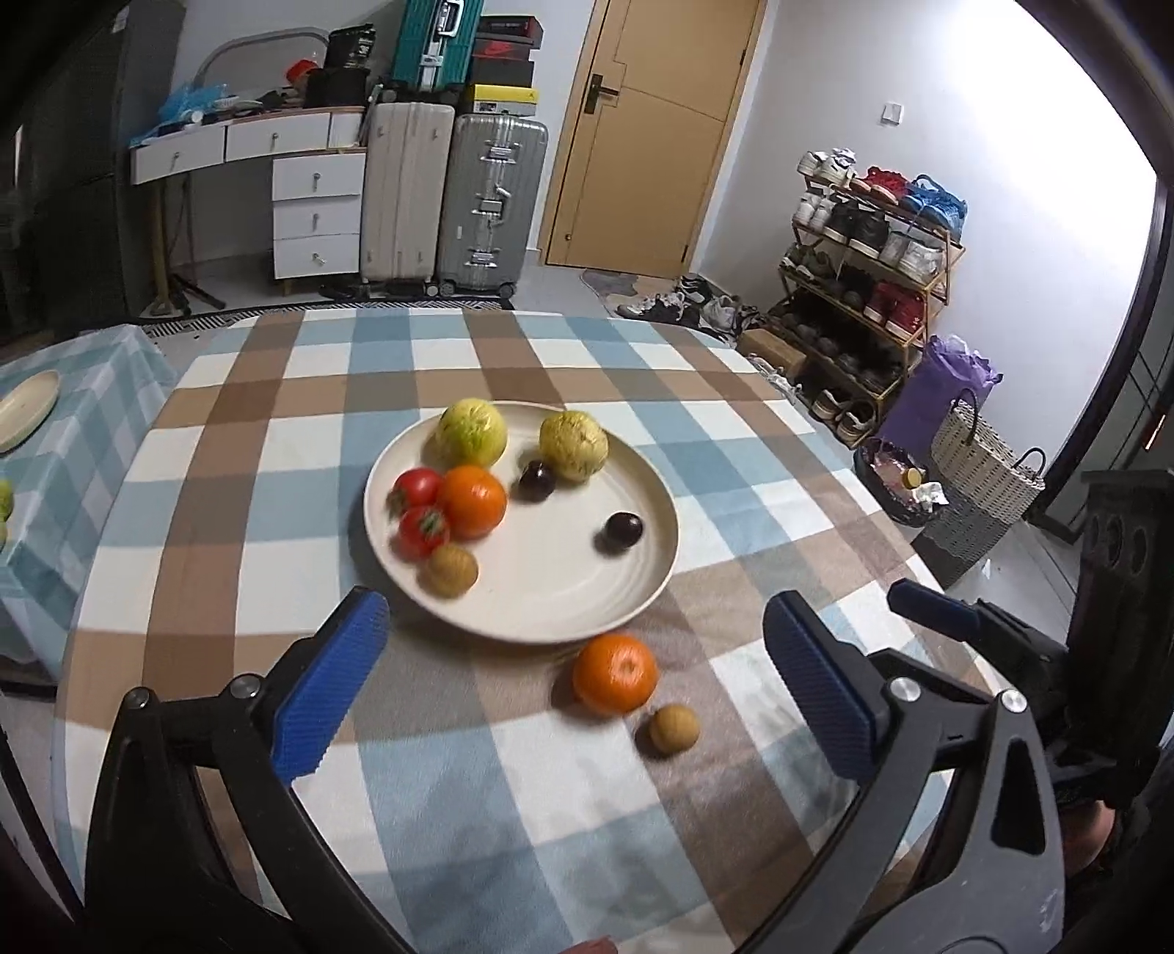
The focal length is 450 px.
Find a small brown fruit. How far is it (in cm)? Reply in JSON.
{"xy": [452, 571], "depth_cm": 22.0}
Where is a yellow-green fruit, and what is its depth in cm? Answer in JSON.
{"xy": [472, 431], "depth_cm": 28.0}
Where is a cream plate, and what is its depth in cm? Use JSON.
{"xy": [646, 573], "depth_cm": 26.6}
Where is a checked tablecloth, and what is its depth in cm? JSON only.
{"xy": [221, 529], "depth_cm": 22.1}
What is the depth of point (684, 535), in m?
0.314
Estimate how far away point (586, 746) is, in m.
0.187
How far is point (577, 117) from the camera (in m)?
1.693
